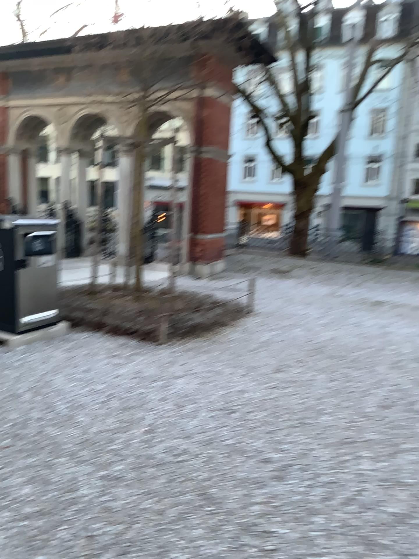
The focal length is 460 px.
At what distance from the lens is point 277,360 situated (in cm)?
492

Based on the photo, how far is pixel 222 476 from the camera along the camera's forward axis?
2715mm

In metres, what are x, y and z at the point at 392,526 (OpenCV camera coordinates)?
(0.93, 1.28, 2.34)

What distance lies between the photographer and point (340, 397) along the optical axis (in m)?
4.00

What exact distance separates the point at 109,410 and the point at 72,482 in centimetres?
94

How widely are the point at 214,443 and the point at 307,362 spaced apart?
2051 millimetres

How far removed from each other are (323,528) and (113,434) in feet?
4.89

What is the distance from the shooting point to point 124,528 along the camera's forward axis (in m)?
2.25

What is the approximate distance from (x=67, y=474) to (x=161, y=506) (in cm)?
62

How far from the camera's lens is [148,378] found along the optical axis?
4.27 metres

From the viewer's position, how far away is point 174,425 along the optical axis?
3.32 metres

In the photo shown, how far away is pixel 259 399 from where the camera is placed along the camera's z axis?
3.88 metres

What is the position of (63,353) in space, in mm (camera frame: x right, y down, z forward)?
(-1503, 831, 4781)

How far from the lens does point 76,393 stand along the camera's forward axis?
3.80 metres

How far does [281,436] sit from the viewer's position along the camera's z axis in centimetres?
324

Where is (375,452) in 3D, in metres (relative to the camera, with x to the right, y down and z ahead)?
(1.12, 1.20, 3.10)
